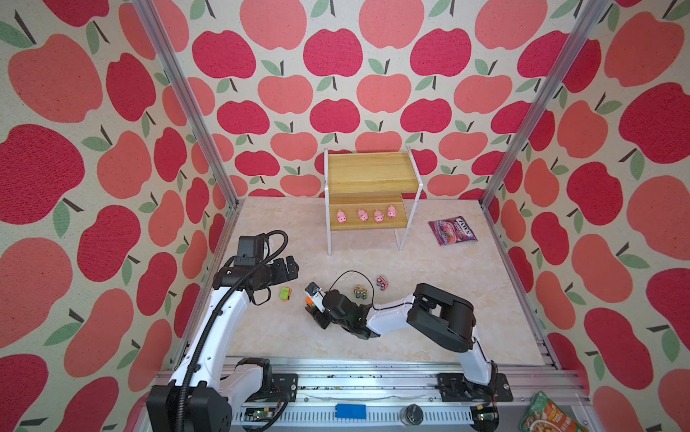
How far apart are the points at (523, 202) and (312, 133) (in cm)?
85.1
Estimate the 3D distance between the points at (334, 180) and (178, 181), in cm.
51.5
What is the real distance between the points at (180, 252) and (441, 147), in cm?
104.5
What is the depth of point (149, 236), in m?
0.736
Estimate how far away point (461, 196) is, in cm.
126.1
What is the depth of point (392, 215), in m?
0.947
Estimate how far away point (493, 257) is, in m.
1.044
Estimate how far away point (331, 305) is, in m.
0.705
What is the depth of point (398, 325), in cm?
60.5
